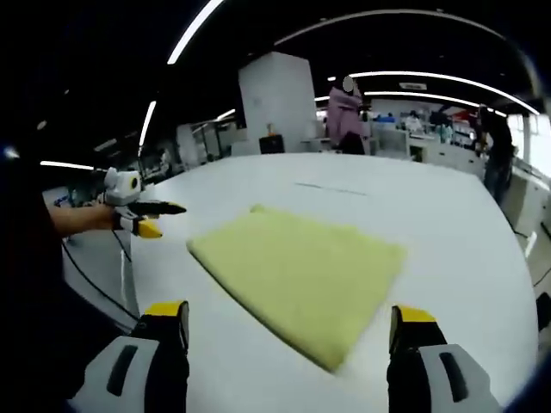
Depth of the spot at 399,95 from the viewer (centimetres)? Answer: About 416.1 centimetres from the camera.
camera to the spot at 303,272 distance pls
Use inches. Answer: I'd say 9.8 inches.
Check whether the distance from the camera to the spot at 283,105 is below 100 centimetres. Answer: no
